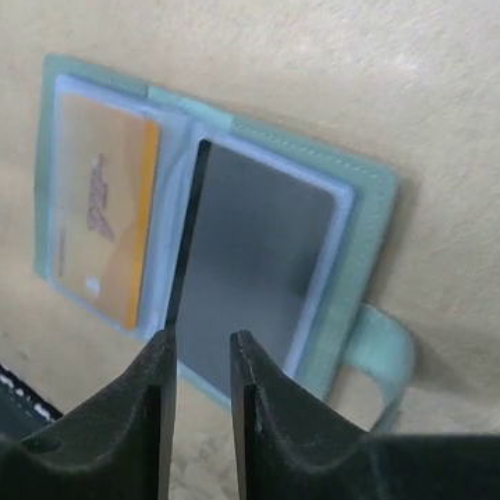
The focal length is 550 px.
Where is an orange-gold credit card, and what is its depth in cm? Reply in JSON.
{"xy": [106, 144], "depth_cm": 22.3}
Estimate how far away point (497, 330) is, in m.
0.145
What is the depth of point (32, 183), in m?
0.265
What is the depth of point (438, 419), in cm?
16.2
